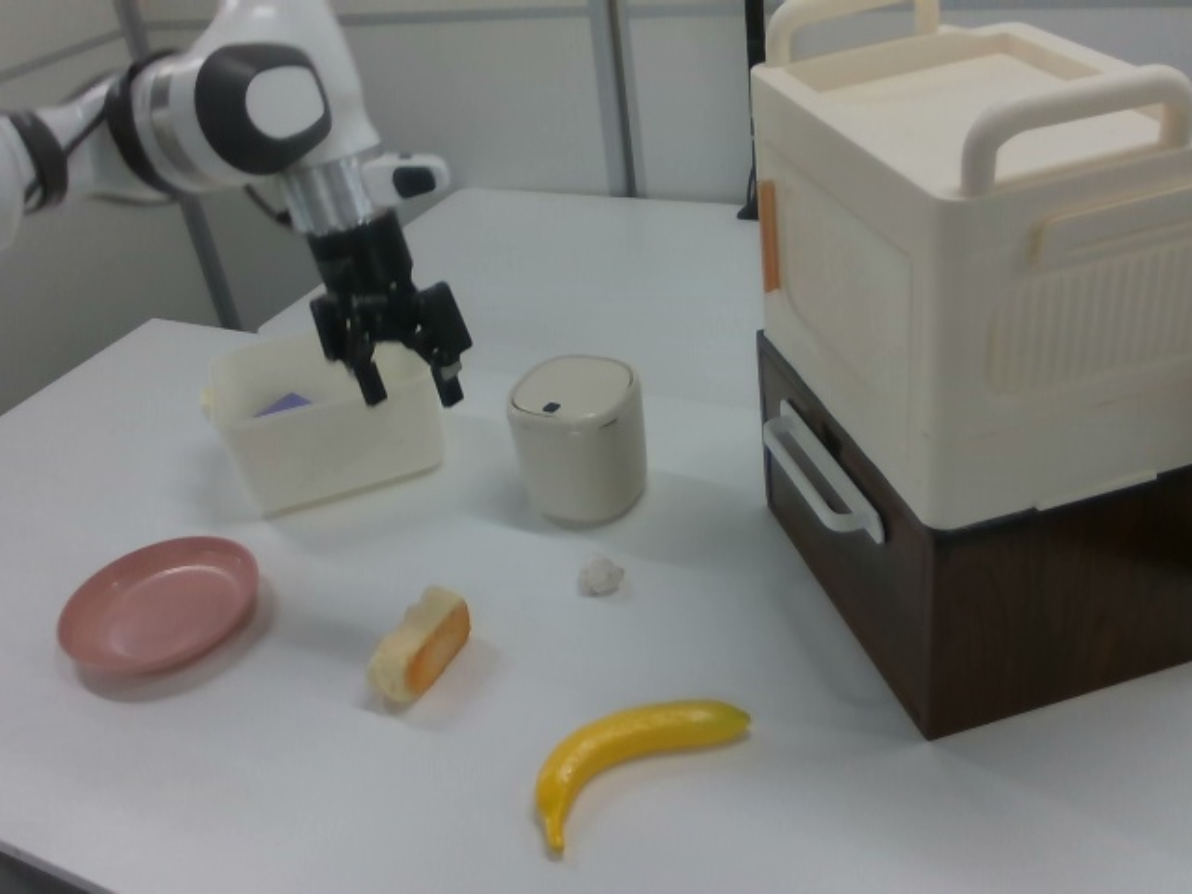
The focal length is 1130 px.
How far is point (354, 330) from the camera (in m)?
0.944
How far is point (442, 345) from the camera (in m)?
0.902
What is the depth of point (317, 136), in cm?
82.3
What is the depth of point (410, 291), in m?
0.916
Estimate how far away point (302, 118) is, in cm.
79.3
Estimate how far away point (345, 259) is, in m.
0.884
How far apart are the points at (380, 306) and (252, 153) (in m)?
0.182
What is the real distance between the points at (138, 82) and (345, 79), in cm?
14.6
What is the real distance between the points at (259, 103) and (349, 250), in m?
0.146
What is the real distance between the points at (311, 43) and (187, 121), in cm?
12.2
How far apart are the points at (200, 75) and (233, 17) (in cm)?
6.9
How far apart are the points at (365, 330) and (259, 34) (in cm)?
25.0
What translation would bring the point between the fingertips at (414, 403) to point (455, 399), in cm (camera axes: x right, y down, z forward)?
4.0, -0.2, -3.9
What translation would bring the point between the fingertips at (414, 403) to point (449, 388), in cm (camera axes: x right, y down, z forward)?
3.6, -1.1, -4.3
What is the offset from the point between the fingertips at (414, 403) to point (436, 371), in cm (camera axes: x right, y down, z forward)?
2.6, -2.4, -5.0
